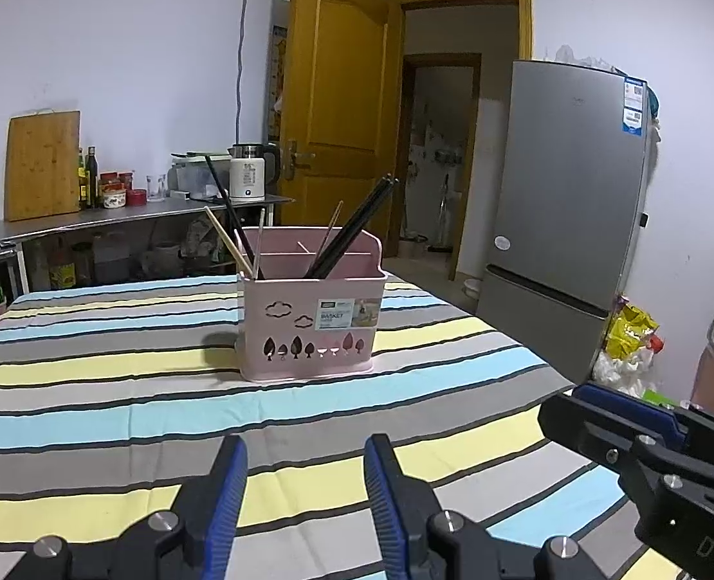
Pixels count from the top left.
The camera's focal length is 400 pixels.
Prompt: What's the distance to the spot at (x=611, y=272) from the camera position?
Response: That's 108.6 cm.

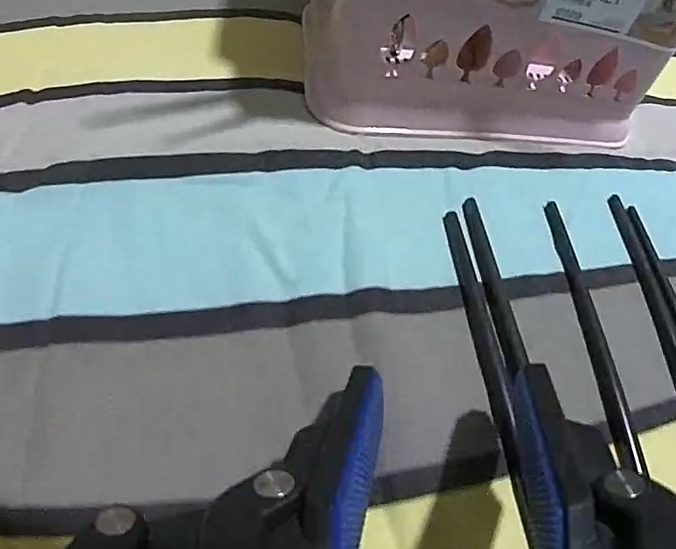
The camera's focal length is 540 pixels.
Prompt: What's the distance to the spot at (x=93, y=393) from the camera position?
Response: That's 12.8 cm.

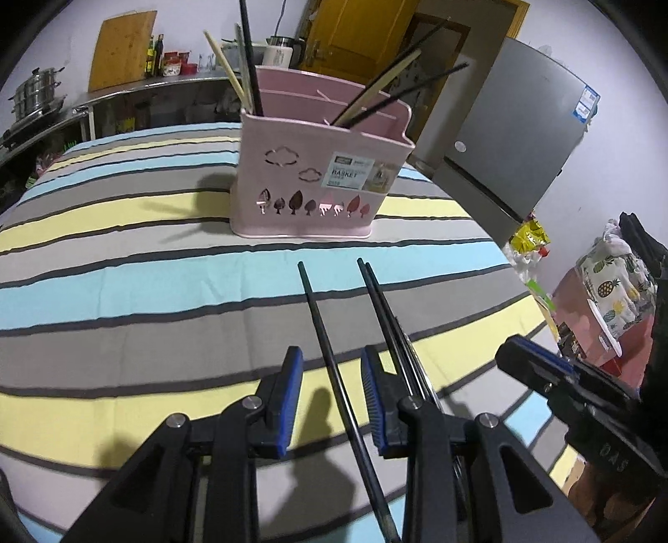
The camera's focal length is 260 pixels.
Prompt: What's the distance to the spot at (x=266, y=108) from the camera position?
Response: That's 16.8 cm.

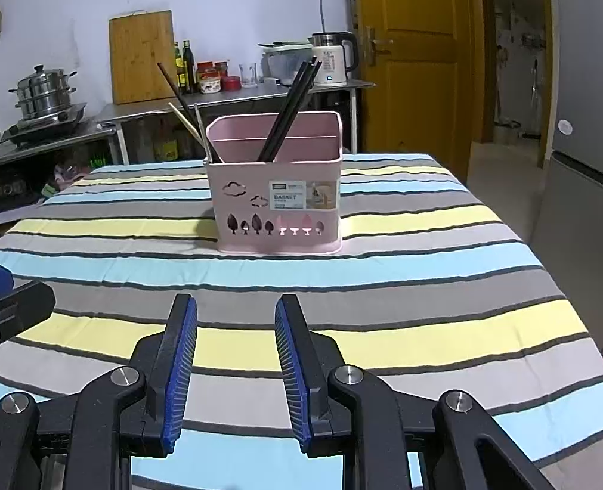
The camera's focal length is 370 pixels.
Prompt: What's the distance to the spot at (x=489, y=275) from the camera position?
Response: That's 34.9 cm.

